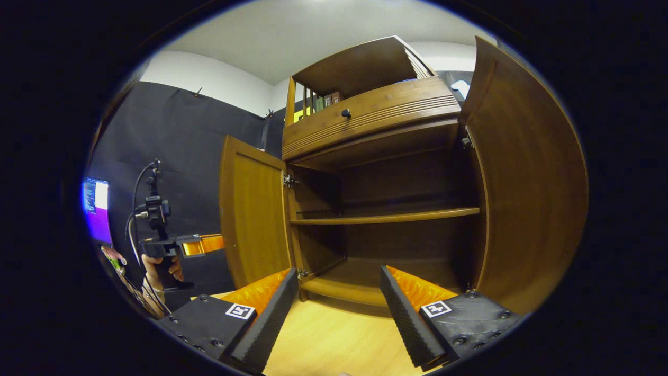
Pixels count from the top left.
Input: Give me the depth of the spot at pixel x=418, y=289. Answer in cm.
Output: 8.8cm
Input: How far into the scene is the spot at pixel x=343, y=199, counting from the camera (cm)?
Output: 76.6cm
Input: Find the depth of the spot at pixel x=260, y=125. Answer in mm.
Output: 1294mm
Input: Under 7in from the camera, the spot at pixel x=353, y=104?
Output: No
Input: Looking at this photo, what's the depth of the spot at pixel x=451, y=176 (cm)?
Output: 52.4cm
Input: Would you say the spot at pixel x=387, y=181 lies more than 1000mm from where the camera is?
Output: No
